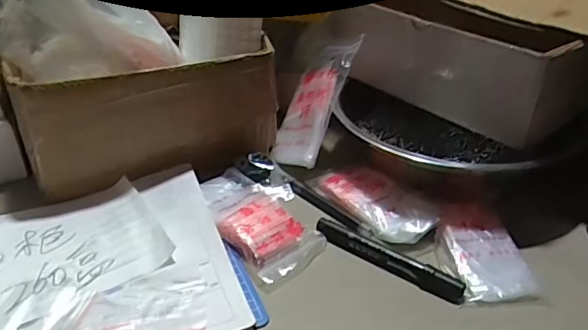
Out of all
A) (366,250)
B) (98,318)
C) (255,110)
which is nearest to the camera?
(98,318)

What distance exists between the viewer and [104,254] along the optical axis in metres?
0.44

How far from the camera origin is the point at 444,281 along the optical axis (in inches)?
15.73

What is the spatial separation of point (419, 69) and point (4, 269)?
0.42 metres

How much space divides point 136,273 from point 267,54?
0.25m

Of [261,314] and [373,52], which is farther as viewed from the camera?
[373,52]

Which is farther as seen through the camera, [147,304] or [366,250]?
[366,250]

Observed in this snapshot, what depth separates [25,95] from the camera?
1.457ft

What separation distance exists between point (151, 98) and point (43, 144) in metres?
0.10

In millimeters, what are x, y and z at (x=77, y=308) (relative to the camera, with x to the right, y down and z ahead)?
(-162, 107, 384)

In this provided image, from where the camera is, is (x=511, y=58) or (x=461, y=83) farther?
(x=461, y=83)

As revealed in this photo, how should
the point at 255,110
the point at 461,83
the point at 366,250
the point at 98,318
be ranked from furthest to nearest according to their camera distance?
the point at 255,110
the point at 461,83
the point at 366,250
the point at 98,318

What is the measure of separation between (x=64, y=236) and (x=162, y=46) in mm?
219

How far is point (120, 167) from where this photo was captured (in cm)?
50.3

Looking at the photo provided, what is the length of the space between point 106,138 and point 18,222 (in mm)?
110

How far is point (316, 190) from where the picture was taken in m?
0.52

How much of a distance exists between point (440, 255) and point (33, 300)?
32.7cm

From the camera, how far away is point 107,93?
46.3 cm

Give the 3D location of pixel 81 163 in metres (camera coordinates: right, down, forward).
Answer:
(-0.201, -0.001, 0.486)

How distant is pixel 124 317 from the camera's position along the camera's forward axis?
0.38 metres

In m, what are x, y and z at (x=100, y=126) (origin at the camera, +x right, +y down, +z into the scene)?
(-0.178, -0.036, 0.473)

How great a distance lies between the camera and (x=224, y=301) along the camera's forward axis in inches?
15.42

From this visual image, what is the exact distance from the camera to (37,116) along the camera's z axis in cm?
45.5
